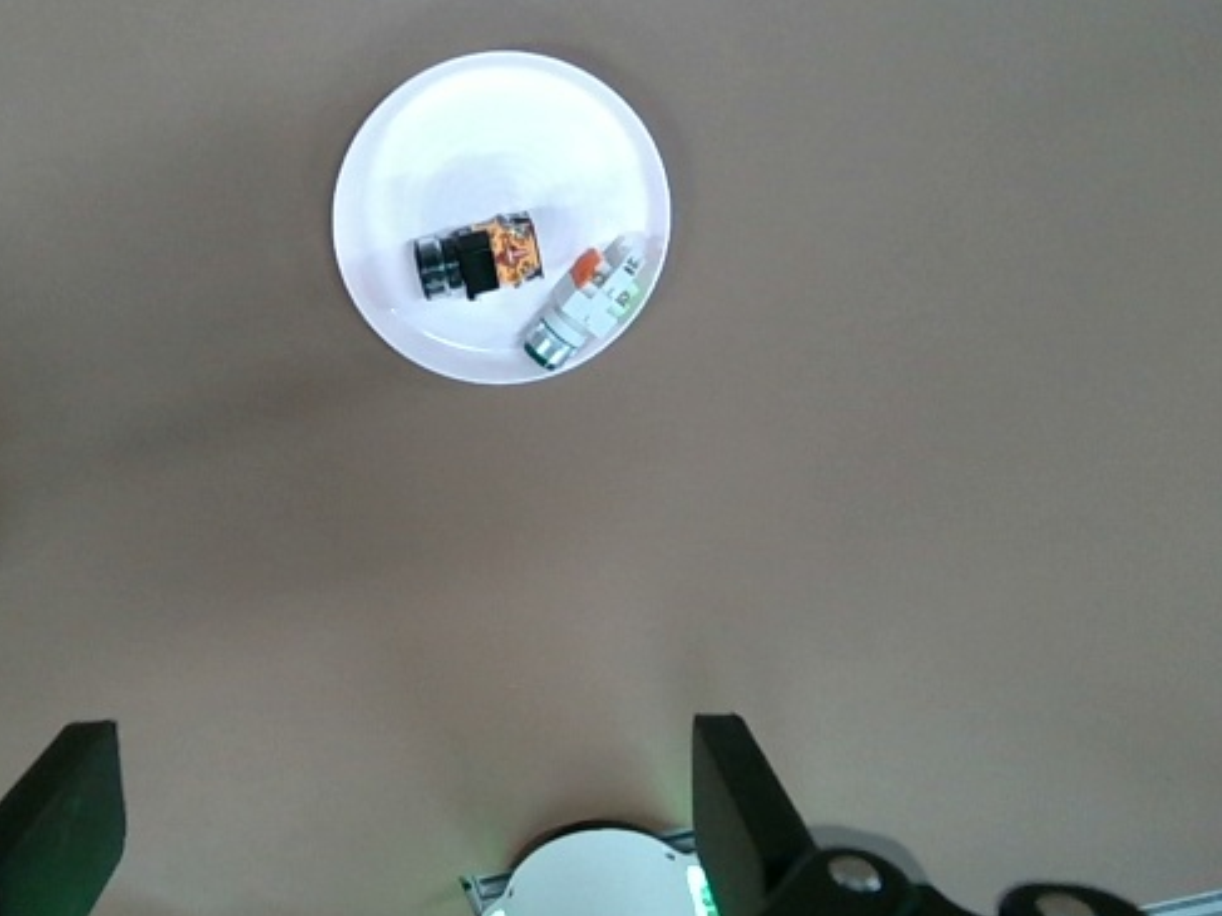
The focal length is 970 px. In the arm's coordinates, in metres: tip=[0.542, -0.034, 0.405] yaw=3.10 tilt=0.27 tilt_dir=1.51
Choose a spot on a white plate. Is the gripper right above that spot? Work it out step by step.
White plate: pixel (490, 134)
Going straight down, the gripper lands at: (446, 213)
Offset right in the image ≈ 0.024 m
Offset up in the image ≈ 0.043 m
Image right, in the arm's axes = (cos(yaw), sin(yaw)) = (cos(3.10), sin(3.10)) = (-0.999, 0.042)
Image up, in the arm's axes = (-sin(yaw), cos(yaw)) = (-0.042, -0.999)
Move = offset right * image right + offset up * image up = 0.024 * (-0.999, 0.042) + 0.043 * (-0.042, -0.999) = (-0.026, -0.042) m
Target = tip + move = (0.542, -0.034) + (-0.026, -0.042) = (0.516, -0.076) m
Distance to move = sqrt((-0.026)^2 + (-0.042)^2) = 0.049 m
Lined up (within 0.02 m)? 0.049 >= 0.02, so no
